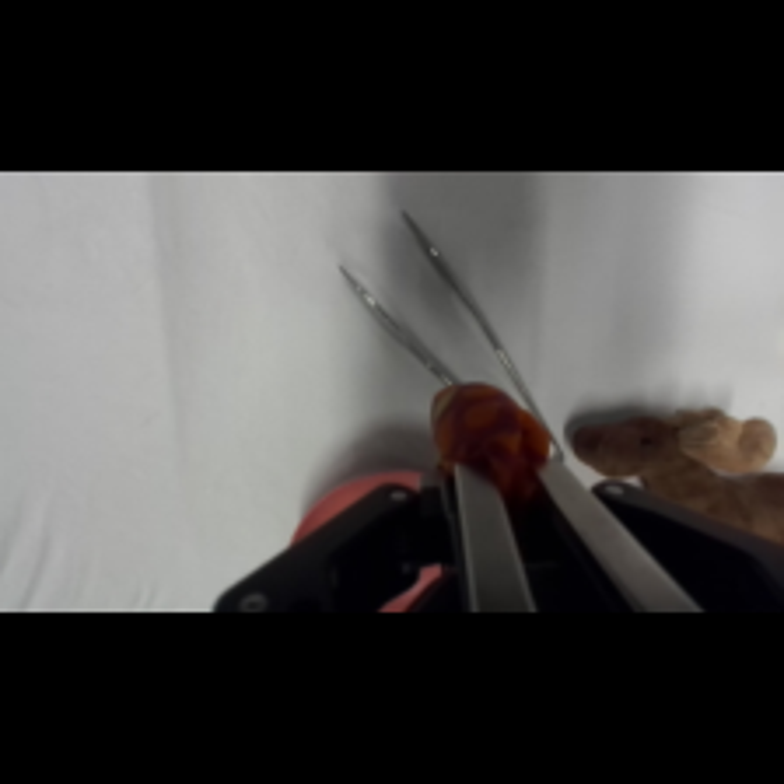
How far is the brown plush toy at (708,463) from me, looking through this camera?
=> 300 millimetres
